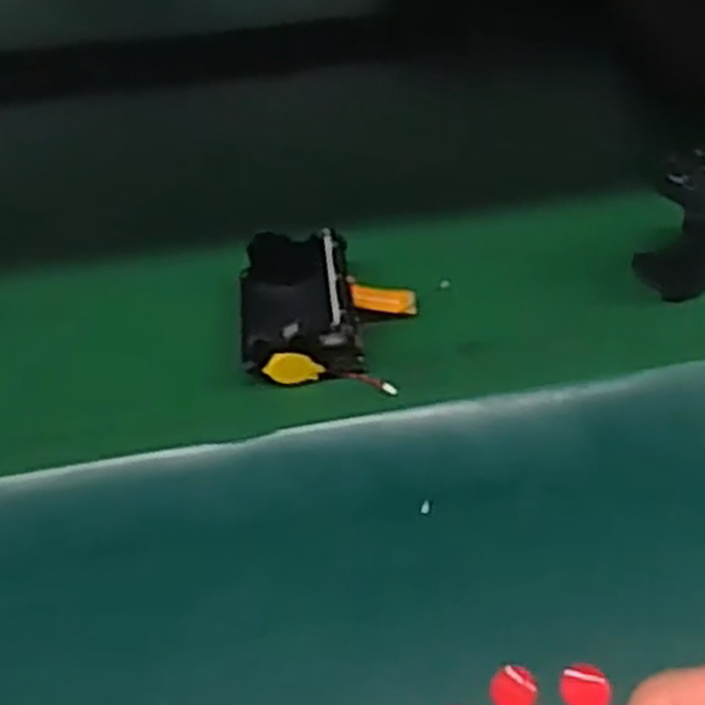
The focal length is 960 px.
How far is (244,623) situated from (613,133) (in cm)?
36.4

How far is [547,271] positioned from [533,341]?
4.4 centimetres

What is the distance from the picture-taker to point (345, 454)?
40.6 centimetres

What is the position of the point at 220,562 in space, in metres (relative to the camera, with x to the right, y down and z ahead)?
(-0.049, 0.081, 0.397)

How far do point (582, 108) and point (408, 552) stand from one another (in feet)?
1.06

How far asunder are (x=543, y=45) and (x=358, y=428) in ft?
1.10

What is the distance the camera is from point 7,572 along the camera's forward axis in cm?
39.4

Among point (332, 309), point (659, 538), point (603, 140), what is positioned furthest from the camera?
point (603, 140)

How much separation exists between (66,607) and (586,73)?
42.8 centimetres

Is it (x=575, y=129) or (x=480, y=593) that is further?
(x=575, y=129)

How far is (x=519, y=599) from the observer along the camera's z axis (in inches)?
15.06

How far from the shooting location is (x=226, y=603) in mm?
392

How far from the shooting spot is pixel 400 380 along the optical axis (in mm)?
450

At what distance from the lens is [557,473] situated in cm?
39.1

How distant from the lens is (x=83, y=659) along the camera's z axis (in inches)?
15.16

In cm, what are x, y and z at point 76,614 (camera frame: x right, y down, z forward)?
(-9.9, 9.6, 39.0)

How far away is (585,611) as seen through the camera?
0.38 metres

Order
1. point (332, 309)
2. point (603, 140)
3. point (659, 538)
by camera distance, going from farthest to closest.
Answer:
1. point (603, 140)
2. point (332, 309)
3. point (659, 538)

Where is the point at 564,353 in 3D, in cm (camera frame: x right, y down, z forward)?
(10.2, 0.1, 45.3)

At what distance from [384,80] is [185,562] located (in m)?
0.35

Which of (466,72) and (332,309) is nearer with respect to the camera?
(332,309)

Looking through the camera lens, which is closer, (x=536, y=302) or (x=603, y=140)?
(x=536, y=302)

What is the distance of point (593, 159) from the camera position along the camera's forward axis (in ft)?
1.85
